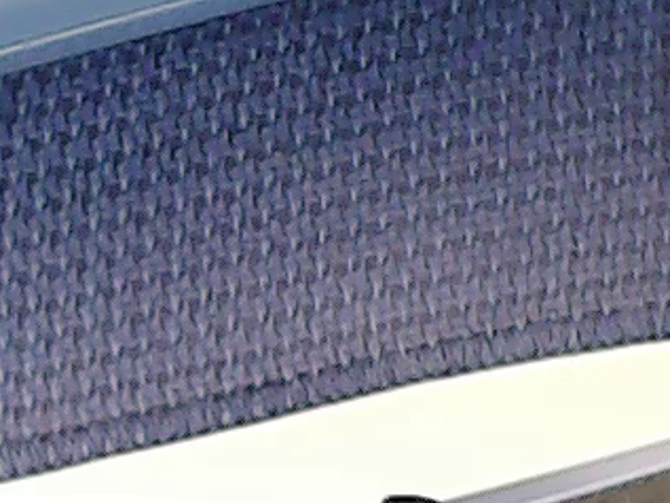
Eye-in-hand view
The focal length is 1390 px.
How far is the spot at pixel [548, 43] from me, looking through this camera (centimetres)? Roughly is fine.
Approximately 32 cm.

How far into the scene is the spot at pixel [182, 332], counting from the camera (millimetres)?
That's 320 mm.

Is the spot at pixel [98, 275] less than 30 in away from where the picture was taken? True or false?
True

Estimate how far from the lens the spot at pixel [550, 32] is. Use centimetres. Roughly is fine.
It's 32 cm away.

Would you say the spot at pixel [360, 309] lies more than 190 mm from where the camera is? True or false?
True

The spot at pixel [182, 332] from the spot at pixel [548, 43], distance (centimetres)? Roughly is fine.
About 11 cm.

